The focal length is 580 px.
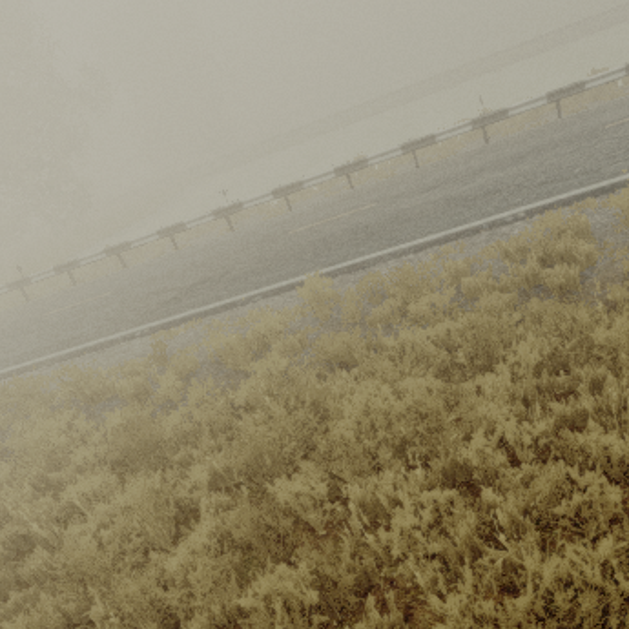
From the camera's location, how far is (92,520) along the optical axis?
5.98 metres

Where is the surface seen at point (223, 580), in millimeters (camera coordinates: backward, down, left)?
(-4275, 2010, 689)

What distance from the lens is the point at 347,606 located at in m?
4.10

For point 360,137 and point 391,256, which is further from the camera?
point 360,137

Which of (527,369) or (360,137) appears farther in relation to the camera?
(360,137)

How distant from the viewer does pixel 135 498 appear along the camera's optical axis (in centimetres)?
531

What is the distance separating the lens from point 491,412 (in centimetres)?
510

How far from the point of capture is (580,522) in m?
4.21

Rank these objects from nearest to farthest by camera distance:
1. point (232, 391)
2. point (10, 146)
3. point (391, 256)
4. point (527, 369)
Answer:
point (527, 369) → point (232, 391) → point (391, 256) → point (10, 146)

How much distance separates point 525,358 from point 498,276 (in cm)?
282

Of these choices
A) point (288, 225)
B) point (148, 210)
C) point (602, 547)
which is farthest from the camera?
point (148, 210)

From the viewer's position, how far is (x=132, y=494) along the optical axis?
587 cm

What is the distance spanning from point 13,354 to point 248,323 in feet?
22.2

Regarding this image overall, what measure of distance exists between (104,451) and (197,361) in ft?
7.44

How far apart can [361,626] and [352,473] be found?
1689 millimetres

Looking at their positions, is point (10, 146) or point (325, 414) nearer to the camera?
point (325, 414)

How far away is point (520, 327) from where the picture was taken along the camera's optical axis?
6.32m

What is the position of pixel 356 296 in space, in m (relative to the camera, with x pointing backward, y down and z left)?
(-8.86, -0.25, -0.63)
